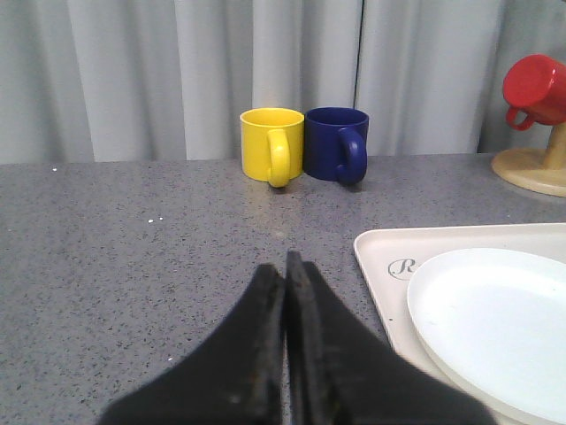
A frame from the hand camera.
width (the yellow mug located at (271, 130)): 8 centimeters
